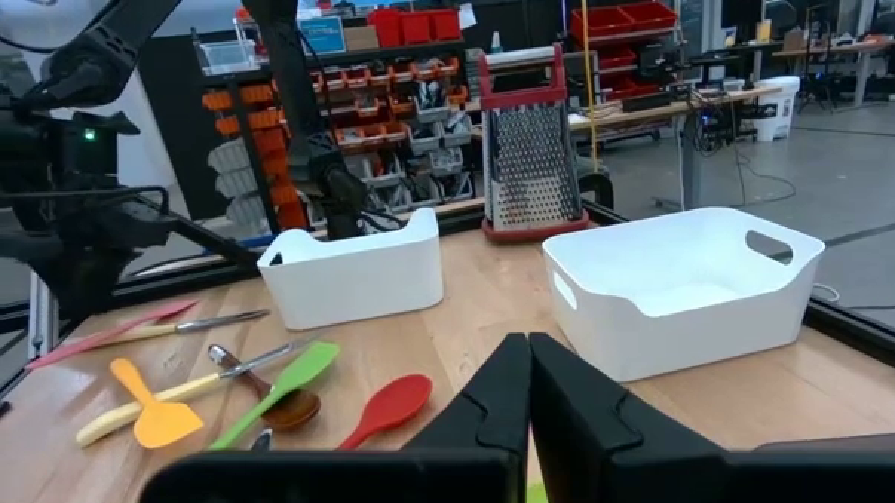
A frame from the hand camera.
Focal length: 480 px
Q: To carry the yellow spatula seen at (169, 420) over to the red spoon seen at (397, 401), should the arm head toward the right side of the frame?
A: yes
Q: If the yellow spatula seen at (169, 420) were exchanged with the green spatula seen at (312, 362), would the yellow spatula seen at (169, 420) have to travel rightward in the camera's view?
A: yes
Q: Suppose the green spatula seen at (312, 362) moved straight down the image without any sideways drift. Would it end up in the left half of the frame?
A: yes
